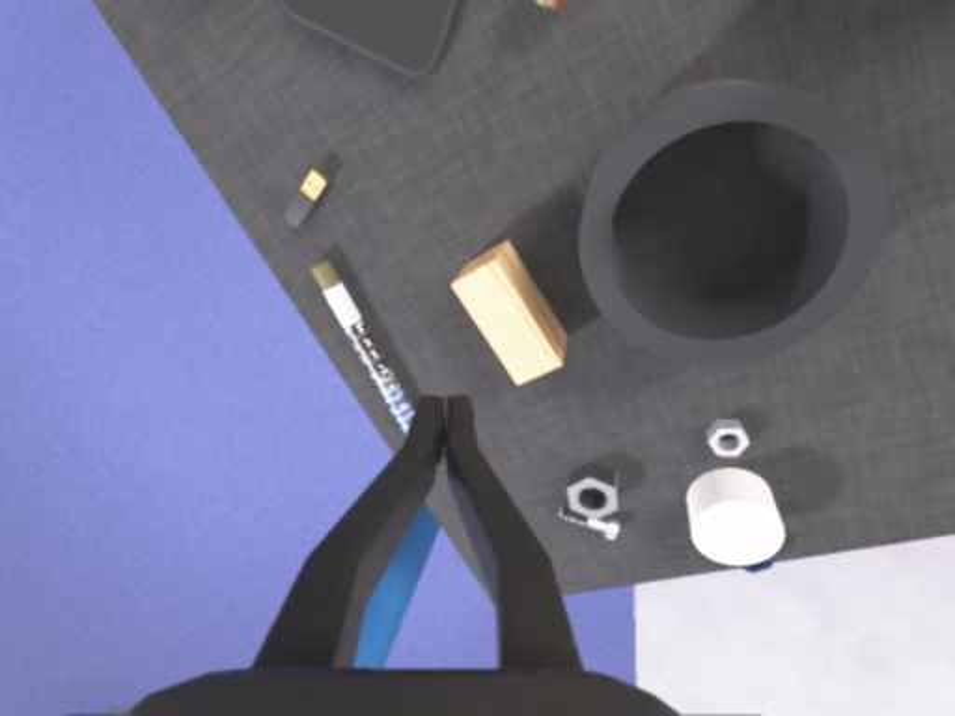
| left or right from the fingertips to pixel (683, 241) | right |
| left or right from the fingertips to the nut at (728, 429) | right |
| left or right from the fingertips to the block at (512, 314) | right |
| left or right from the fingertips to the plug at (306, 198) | left |
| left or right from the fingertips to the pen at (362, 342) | left |
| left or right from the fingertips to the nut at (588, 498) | right |
